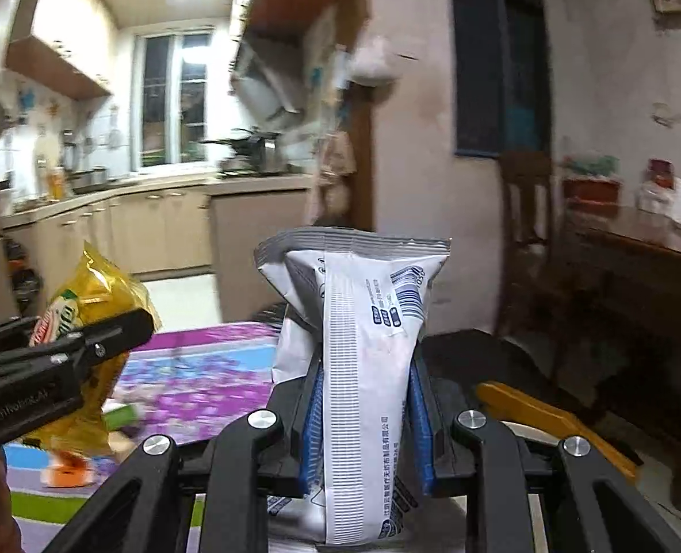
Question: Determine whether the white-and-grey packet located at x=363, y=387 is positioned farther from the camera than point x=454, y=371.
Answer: no

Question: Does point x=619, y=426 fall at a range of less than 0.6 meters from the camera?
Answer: no

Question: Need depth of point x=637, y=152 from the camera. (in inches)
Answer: 47.6 inches

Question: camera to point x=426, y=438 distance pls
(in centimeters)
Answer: 7.3 centimeters

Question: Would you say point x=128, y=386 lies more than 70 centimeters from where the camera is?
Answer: no

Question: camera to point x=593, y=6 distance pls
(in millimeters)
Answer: 1154 millimeters

